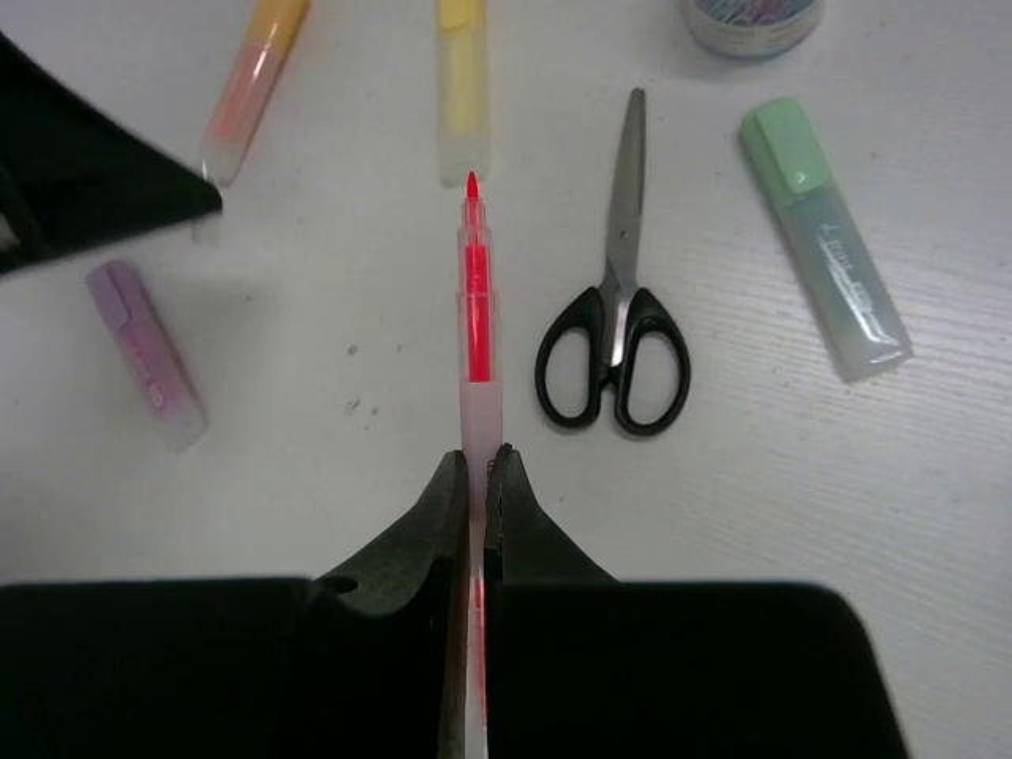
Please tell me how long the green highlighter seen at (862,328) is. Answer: It's 11.5 cm long.
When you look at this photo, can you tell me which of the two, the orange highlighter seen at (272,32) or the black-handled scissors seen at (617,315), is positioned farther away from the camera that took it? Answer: It would be the orange highlighter.
